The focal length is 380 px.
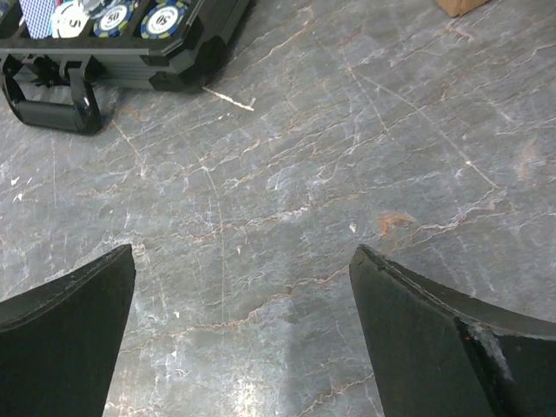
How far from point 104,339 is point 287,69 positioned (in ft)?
0.78

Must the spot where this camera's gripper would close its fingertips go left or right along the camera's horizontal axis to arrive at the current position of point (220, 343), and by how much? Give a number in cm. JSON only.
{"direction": "left", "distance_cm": 2.0}

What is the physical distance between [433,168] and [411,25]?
0.375ft

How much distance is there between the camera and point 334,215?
0.758ft

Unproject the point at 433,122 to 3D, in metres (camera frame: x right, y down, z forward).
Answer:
(0.093, -0.052, 0.235)

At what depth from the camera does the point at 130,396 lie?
0.737 ft

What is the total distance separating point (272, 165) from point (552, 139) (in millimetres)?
157

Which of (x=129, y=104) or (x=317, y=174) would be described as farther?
(x=129, y=104)

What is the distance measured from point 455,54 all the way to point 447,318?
22.1 cm

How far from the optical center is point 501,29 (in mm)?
246

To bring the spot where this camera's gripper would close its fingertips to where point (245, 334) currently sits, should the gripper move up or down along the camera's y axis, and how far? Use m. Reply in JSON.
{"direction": "down", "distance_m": 0.056}

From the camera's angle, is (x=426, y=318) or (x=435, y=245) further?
(x=435, y=245)

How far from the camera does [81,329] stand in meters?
0.10

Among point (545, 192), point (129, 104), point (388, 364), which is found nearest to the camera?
point (388, 364)

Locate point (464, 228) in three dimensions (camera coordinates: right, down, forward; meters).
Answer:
(0.097, 0.011, 0.206)

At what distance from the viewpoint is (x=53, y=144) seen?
35.2 cm

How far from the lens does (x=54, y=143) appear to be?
351 mm

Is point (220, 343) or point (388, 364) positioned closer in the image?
point (388, 364)

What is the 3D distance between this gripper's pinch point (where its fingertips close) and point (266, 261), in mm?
86

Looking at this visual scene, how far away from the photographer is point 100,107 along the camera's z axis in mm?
349

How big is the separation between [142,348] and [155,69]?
0.658 feet

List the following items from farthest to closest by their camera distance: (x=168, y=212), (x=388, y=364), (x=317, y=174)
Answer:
(x=168, y=212) > (x=317, y=174) > (x=388, y=364)

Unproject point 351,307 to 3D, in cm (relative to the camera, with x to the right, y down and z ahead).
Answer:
(3.9, 5.3, 20.7)

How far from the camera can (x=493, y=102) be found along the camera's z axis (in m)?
0.23

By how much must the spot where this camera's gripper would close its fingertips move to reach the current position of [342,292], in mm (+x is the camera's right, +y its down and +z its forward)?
(50, 29, 63)

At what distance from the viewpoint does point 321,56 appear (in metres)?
0.28

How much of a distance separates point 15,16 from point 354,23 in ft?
1.19
